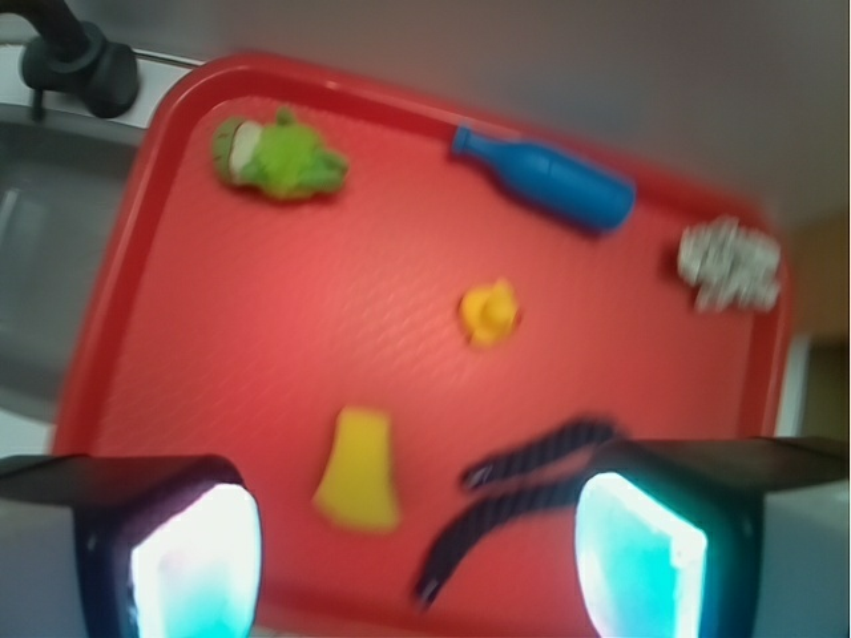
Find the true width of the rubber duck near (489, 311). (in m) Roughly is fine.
That'd be about 0.03 m.
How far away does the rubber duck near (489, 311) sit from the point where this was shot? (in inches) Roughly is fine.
The depth is 10 in.
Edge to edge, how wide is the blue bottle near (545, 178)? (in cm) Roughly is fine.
It's about 3 cm across.
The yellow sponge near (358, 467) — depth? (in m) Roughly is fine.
0.22 m, roughly.
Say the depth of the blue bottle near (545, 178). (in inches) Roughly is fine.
Depth: 10 in.
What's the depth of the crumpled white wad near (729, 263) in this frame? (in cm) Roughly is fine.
Somewhere near 26 cm.
